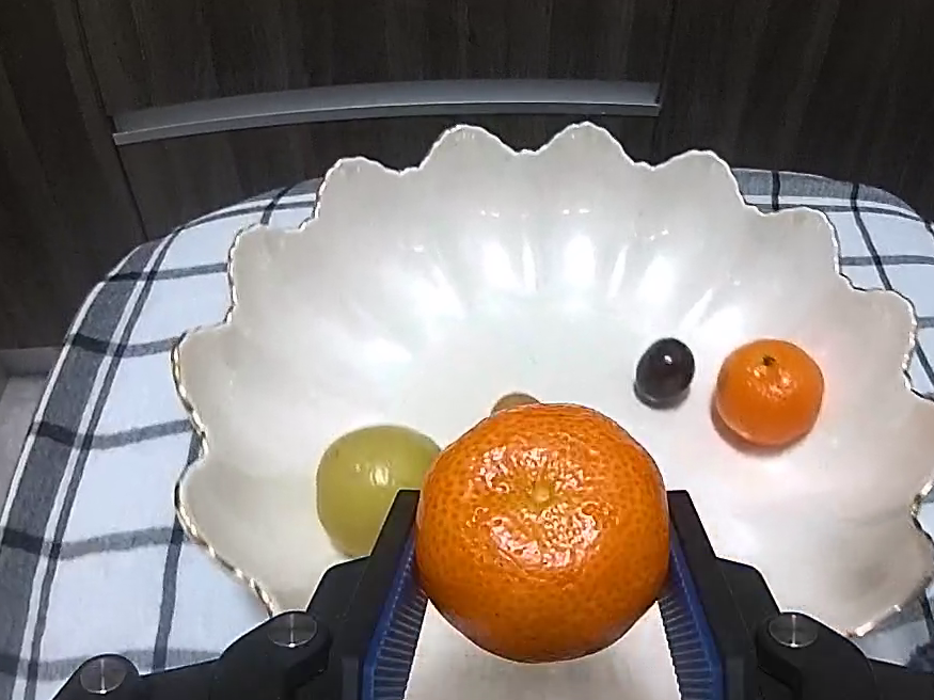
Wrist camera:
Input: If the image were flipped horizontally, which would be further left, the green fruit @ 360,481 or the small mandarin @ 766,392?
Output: the small mandarin
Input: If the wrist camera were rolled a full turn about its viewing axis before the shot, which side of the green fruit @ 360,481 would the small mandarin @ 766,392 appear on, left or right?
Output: right
